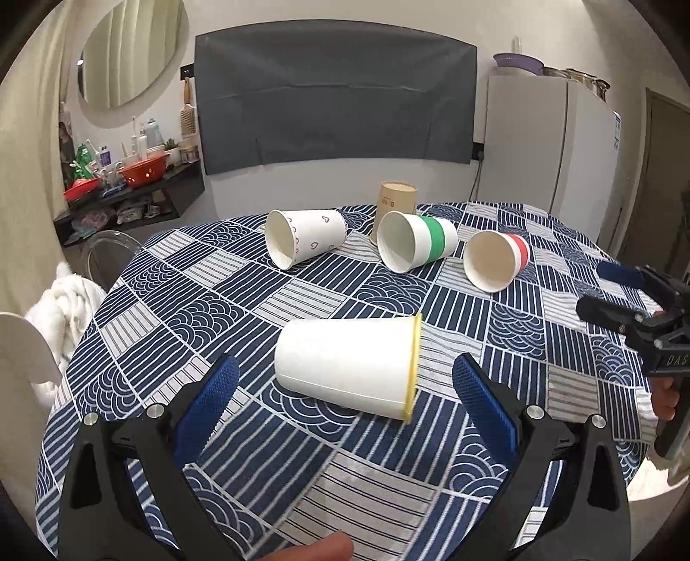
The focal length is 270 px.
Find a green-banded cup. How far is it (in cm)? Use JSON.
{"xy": [413, 246], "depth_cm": 30.4}
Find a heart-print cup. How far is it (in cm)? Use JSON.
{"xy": [301, 241], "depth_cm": 29.6}
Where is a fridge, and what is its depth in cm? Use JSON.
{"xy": [548, 143], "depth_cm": 64.2}
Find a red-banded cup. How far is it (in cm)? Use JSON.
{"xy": [495, 258], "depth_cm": 27.9}
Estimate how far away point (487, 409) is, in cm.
7.5
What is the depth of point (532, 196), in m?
0.796
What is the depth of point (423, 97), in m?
0.848
